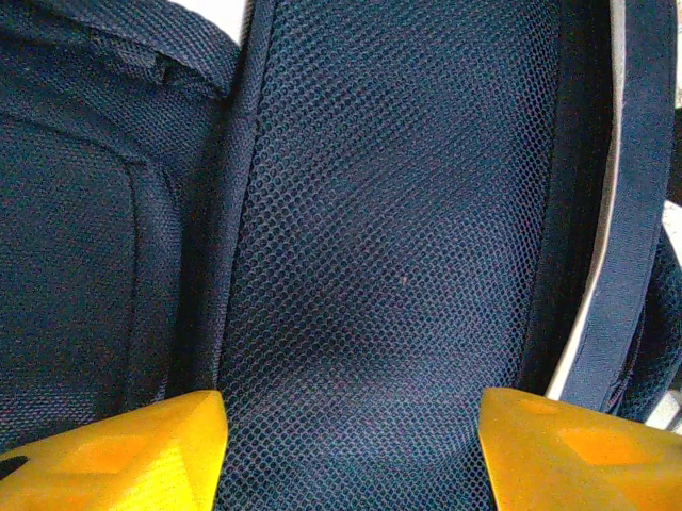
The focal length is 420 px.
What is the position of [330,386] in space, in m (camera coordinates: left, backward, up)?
(0.003, -0.105, -0.033)

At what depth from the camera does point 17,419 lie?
0.087 metres

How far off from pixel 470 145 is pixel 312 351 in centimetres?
7.1

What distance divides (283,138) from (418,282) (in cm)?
5.0

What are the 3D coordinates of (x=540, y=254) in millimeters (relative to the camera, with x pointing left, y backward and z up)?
(-61, -128, 0)

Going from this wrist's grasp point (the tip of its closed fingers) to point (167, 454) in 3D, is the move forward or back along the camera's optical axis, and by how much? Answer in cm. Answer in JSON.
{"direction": "back", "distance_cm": 2.7}

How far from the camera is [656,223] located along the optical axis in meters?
0.130

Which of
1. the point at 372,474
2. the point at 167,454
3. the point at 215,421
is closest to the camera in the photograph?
the point at 167,454

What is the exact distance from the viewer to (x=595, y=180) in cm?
13.1

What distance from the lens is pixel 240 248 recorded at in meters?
0.096

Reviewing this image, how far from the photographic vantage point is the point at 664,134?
0.129 meters

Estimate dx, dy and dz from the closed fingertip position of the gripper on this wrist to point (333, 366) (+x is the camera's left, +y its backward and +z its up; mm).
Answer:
(5, -11, 6)

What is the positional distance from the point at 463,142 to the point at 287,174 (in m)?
0.051

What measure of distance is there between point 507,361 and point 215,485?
0.282 ft

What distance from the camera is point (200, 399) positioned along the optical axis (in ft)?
0.276

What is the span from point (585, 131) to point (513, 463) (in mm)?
105

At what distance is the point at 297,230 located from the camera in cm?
10.0

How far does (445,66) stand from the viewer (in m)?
0.113

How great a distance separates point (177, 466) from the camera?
7.0 centimetres

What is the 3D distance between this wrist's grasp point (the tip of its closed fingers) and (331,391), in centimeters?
1.2

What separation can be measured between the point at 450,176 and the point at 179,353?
8.4cm

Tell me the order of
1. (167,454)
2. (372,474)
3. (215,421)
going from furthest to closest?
(372,474)
(215,421)
(167,454)

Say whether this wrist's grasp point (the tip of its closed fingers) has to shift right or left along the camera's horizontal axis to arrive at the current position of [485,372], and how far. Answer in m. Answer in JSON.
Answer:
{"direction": "right", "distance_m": 0.039}

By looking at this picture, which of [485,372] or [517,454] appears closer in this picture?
[517,454]

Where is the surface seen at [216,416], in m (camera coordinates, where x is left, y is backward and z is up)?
(0.027, -0.088, -0.034)

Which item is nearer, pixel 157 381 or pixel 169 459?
pixel 169 459

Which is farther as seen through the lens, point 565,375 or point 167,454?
point 565,375
